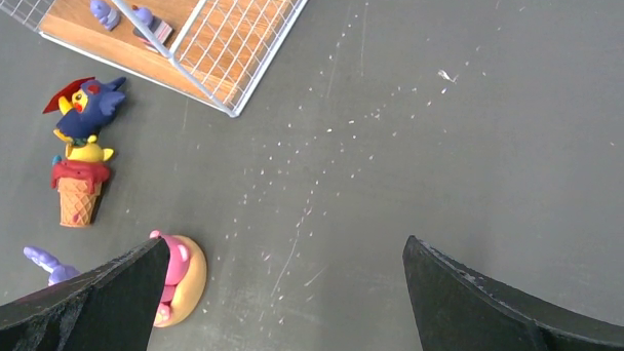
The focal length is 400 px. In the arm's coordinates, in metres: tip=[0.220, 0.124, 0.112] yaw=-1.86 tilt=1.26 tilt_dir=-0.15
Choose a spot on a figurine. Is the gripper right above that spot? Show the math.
Figurine: at (105, 14)
Spot straight below the gripper: (354, 284)
Error right in the picture ~ -0.212 m
Error up in the picture ~ 0.250 m
Picture right, in the arm's axes = (cos(yaw), sin(yaw)) = (cos(-1.86), sin(-1.86)) = (-0.285, -0.958)
Picture up, in the arm's axes = (-sin(yaw), cos(yaw)) = (0.958, -0.285)
Move = error right * picture right + error up * picture up = -0.212 * (-0.285, -0.958) + 0.250 * (0.958, -0.285) = (0.300, 0.132) m
Target = tip + move = (0.220, 0.124) + (0.300, 0.132) = (0.520, 0.256) m
Distance to move = sqrt(0.300**2 + 0.132**2) = 0.328 m
Lined up (within 0.02 m)? 0.328 >= 0.02, so no
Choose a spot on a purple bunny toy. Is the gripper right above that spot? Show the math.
Purple bunny toy: at (60, 269)
Spot straight below the gripper: (354, 284)
Error right in the picture ~ -0.164 m
Error up in the picture ~ 0.009 m
Picture right, in the arm's axes = (cos(yaw), sin(yaw)) = (cos(-1.86), sin(-1.86)) = (-0.285, -0.958)
Picture up, in the arm's axes = (-sin(yaw), cos(yaw)) = (0.958, -0.285)
Move = error right * picture right + error up * picture up = -0.164 * (-0.285, -0.958) + 0.009 * (0.958, -0.285) = (0.055, 0.155) m
Target = tip + move = (0.220, 0.124) + (0.055, 0.155) = (0.275, 0.279) m
Distance to move = sqrt(0.055**2 + 0.155**2) = 0.164 m
Lined up (within 0.02 m)? 0.164 >= 0.02, so no
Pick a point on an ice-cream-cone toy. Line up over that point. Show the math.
Ice-cream-cone toy: at (77, 180)
Spot straight below the gripper: (354, 284)
Error right in the picture ~ -0.208 m
Error up in the picture ~ 0.086 m
Picture right, in the arm's axes = (cos(yaw), sin(yaw)) = (cos(-1.86), sin(-1.86)) = (-0.285, -0.958)
Picture up, in the arm's axes = (-sin(yaw), cos(yaw)) = (0.958, -0.285)
Move = error right * picture right + error up * picture up = -0.208 * (-0.285, -0.958) + 0.086 * (0.958, -0.285) = (0.142, 0.175) m
Target = tip + move = (0.220, 0.124) + (0.142, 0.175) = (0.362, 0.299) m
Distance to move = sqrt(0.142**2 + 0.175**2) = 0.225 m
Lined up to begin with (within 0.02 m)? 0.225 >= 0.02, so no
